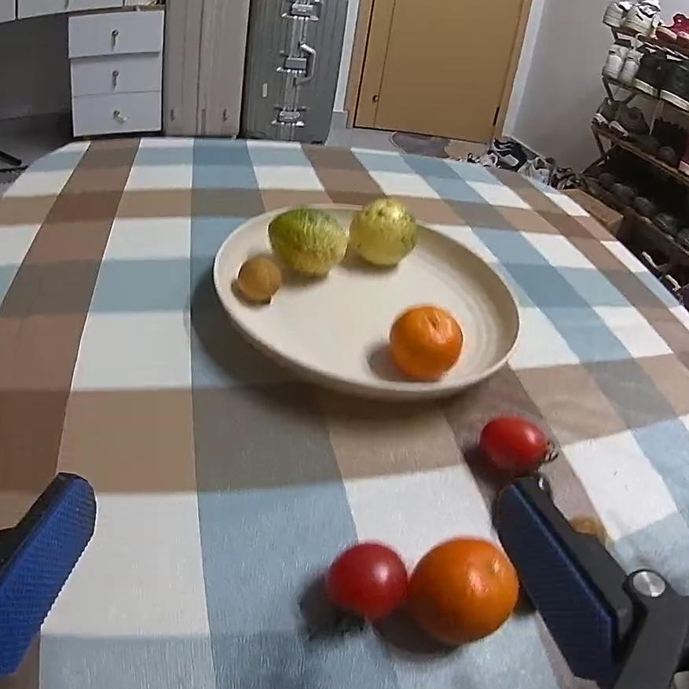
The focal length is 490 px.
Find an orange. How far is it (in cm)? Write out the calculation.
Pixel: (424, 342)
Opposite edges: (387, 343), (463, 343)
Span in the image = 463 - 387 = 76 px
Real span ≈ 4.2 cm
Distance from the camera = focal length · real span / span in the image = 490 · 4.2 / 76 = 27.1 cm
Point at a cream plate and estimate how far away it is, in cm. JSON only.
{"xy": [481, 287], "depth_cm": 33.2}
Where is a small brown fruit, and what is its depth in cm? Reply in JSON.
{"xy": [259, 279], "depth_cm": 29.2}
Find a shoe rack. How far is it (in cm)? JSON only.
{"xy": [678, 106], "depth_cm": 107.7}
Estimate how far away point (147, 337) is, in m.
0.276
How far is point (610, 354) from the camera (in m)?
0.315
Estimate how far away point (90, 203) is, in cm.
40.3
